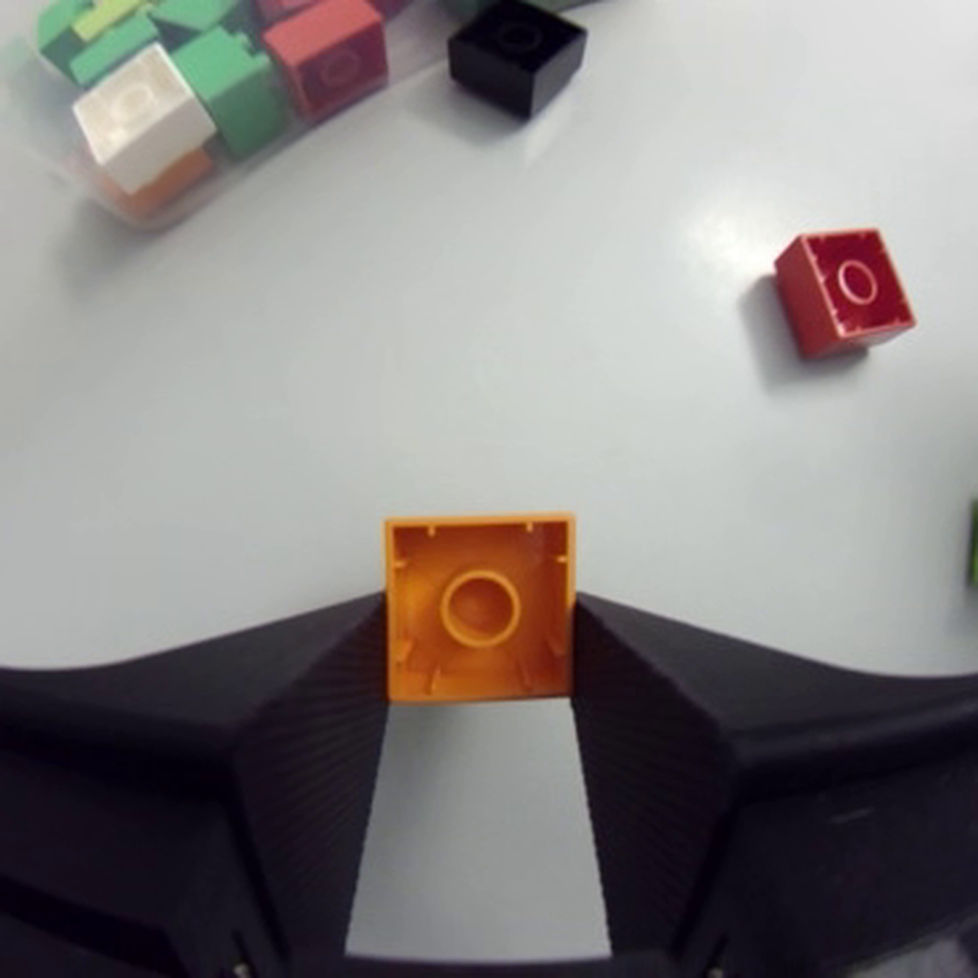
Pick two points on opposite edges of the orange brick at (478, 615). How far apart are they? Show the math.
Physical size ~ 3.1 cm
Opposite edges: (478, 517), (478, 699)
Apparent size = 699 - 517 = 182 px
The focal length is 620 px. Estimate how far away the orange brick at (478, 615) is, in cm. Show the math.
Depth = focal length * physical size / apparent size = 620 * 3.1 / 182 = 10.6 cm
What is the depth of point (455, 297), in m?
0.165
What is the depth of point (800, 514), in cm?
15.3
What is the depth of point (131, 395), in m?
0.160
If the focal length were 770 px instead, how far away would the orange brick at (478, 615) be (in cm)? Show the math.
Depth = focal length * physical size / apparent size = 770 * 3.1 / 182 = 13.1 cm
